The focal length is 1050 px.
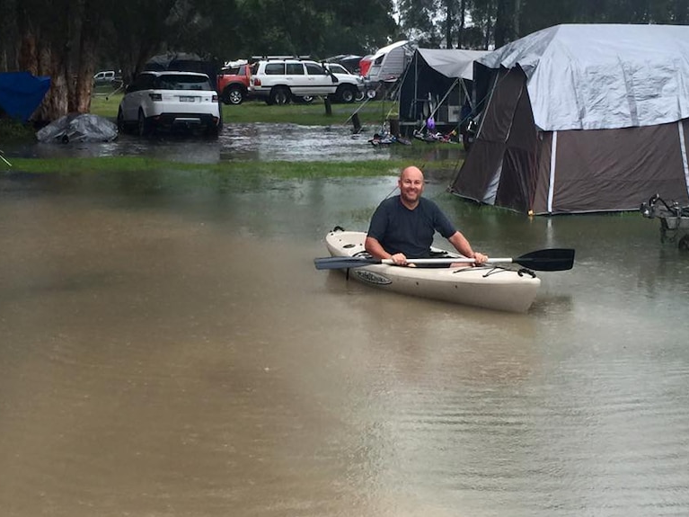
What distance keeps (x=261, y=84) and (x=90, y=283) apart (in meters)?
33.4

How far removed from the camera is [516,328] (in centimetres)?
814

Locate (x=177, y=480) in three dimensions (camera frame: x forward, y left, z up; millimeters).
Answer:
(5113, 817, -1086)

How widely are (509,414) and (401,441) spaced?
0.82 metres

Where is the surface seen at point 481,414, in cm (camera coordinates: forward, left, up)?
(613, -80, -91)

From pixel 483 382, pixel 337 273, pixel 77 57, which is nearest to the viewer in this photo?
pixel 483 382

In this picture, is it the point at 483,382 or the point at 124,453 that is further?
the point at 483,382

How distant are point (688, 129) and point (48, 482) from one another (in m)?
11.1

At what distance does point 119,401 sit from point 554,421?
2572 millimetres

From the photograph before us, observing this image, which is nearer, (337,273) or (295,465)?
(295,465)

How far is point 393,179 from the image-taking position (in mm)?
18119

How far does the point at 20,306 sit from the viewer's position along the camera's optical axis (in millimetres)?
8638

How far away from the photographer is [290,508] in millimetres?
4822

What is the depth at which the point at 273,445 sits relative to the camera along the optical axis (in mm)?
5602

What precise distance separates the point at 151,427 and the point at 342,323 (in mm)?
2676

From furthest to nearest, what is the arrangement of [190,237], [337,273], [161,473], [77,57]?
[77,57]
[190,237]
[337,273]
[161,473]

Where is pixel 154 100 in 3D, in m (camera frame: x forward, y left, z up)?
(26.50, 4.81, 4.01)

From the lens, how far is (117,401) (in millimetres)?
6276

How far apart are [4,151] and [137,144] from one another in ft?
11.9

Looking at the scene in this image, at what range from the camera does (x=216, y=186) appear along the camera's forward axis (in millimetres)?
16746

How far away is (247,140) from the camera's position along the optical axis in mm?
26305

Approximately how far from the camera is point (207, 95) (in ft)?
88.0
